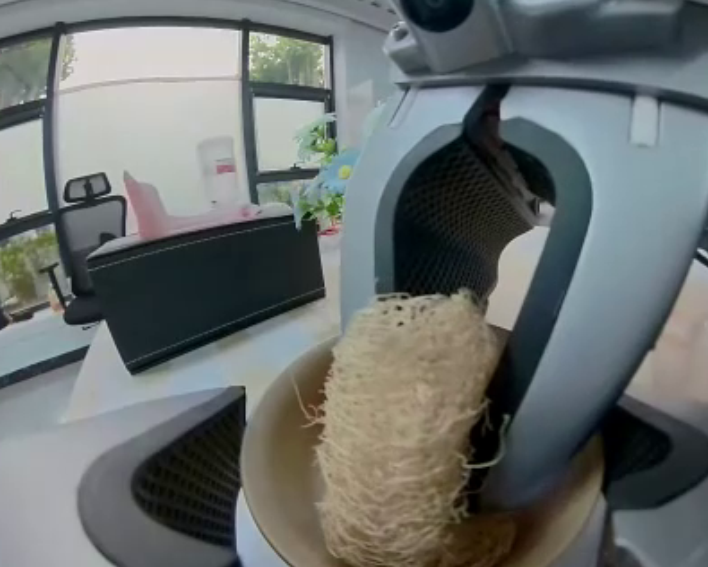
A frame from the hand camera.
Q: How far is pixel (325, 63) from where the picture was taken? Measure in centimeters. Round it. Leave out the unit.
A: 248
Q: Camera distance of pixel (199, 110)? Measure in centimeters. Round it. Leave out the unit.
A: 205
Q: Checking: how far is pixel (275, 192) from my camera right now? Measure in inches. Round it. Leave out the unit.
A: 104
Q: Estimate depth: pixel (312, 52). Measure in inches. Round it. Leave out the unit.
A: 94
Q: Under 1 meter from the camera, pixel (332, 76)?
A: no
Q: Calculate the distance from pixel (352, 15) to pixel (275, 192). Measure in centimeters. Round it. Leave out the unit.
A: 202
